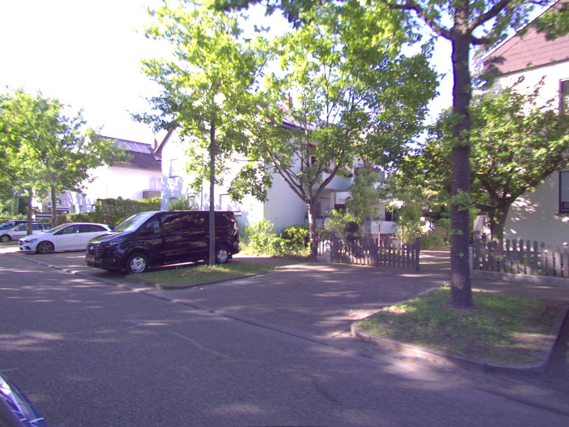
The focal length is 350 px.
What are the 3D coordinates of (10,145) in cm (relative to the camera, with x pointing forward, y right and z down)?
(2325, -1776, -429)

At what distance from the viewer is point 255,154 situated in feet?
46.5

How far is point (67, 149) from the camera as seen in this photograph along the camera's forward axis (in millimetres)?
21709

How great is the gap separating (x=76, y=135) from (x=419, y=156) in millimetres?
20236

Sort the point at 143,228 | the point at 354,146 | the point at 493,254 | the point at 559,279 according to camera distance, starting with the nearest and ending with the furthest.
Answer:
the point at 559,279, the point at 493,254, the point at 143,228, the point at 354,146

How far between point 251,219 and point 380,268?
400 inches

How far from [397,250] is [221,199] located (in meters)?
13.3

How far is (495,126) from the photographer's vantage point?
32.3 ft

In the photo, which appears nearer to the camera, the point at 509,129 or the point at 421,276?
the point at 509,129

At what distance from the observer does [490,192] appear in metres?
11.9

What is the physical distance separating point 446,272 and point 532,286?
237 cm

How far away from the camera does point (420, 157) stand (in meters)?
11.2

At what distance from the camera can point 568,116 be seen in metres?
8.49

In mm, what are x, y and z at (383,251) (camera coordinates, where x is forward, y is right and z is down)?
(11189, 3141, 1166)

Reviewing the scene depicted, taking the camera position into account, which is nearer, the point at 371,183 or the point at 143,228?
the point at 143,228

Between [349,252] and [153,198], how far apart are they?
90.0 feet

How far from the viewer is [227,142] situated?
1201 cm

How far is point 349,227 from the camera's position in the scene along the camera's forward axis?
14.1 m

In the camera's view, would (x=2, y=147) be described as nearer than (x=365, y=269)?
No

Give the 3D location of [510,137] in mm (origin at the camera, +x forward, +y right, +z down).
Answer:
(8265, 5310, -1724)

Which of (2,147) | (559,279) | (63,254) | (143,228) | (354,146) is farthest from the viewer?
(2,147)

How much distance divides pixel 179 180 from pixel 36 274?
48.0ft

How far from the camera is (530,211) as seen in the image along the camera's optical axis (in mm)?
11118
